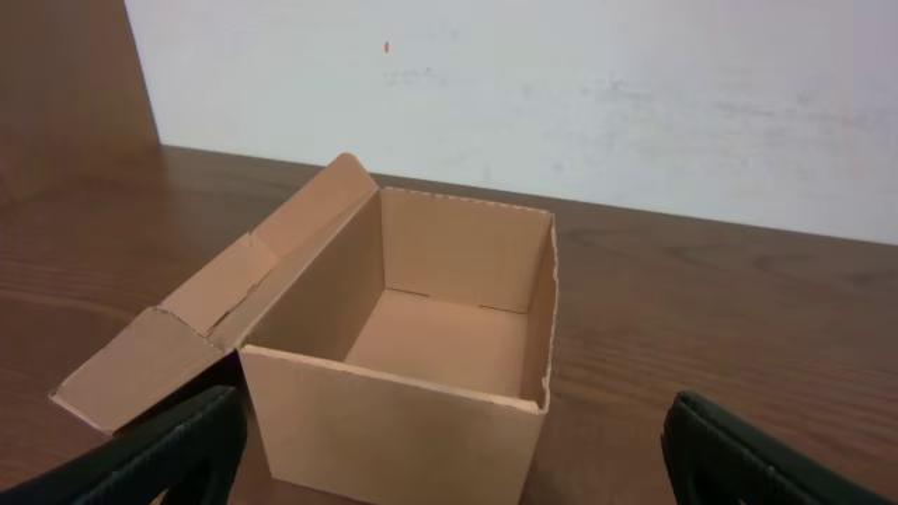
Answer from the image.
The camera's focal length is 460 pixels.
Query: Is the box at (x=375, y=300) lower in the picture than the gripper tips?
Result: No.
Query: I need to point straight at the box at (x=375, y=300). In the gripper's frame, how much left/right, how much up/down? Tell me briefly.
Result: Move 6.6 cm left and 13.8 cm down.
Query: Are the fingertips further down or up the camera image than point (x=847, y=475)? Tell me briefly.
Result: The fingertips are further up in the camera image.
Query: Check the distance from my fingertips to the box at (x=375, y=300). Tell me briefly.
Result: 30.7 cm from the fingertips.
